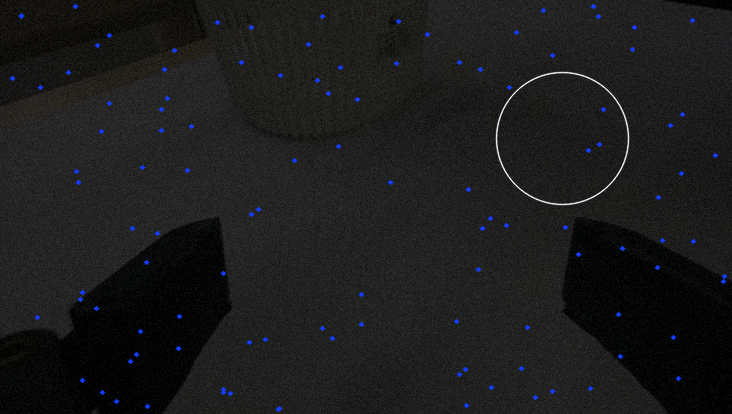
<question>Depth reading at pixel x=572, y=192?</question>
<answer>21.8 cm.</answer>
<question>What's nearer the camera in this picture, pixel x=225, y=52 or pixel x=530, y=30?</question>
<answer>Pixel x=225, y=52.</answer>
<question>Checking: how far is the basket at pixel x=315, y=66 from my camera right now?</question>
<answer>22.2 cm.</answer>
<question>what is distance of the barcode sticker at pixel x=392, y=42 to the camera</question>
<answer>22.7 cm.</answer>
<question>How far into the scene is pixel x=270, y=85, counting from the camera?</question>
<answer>23.2 cm.</answer>
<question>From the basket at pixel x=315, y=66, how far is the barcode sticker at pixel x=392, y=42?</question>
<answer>5.0 cm.</answer>
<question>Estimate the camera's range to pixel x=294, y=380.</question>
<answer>14.9 cm.</answer>
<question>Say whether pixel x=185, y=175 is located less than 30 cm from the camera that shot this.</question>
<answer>Yep.</answer>
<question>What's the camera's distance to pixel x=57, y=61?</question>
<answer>175.3 cm.</answer>
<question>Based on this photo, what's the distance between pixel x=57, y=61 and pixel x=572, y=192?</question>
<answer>230.1 cm.</answer>
